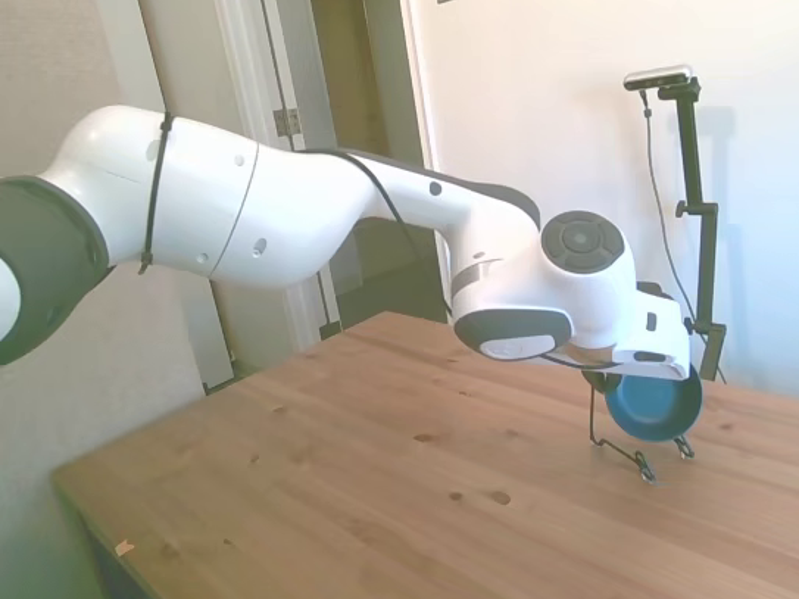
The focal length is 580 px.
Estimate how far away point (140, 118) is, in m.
0.382
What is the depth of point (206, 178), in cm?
38.4
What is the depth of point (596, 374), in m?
0.700
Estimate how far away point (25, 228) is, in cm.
31.1
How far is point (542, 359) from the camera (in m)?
0.683
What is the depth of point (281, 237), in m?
0.405
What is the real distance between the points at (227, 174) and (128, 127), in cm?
6.5
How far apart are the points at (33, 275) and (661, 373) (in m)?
0.564
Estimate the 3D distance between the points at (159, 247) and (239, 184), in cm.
6.7
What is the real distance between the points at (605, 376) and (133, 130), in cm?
55.1
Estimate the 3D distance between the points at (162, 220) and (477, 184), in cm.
29.6
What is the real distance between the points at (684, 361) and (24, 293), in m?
0.548
